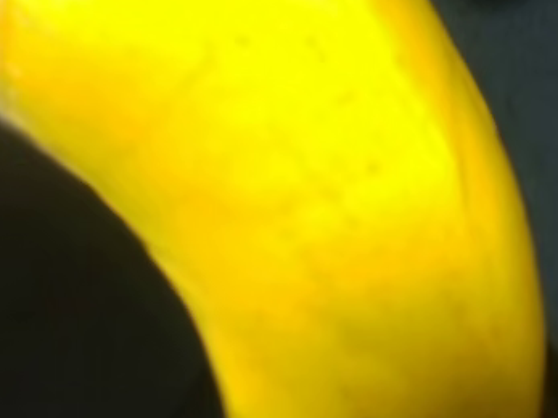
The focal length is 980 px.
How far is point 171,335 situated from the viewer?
30.3 centimetres

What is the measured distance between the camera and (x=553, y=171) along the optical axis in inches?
11.20

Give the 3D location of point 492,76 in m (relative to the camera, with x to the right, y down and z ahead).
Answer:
(0.061, -0.038, 0.276)

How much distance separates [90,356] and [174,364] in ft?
0.08

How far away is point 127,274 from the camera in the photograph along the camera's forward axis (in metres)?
0.30

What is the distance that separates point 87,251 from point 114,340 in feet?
0.10

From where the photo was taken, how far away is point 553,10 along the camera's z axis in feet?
0.88

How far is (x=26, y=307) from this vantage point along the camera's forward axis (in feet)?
0.99

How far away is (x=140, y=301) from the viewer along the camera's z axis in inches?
11.81

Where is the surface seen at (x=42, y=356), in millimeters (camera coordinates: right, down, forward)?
(-71, 44, 307)

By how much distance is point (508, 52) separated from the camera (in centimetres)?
27.4

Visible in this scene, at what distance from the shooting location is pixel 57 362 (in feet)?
1.01

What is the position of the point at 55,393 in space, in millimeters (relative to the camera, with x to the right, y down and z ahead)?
(-68, 56, 311)

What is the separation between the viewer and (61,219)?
11.51 inches
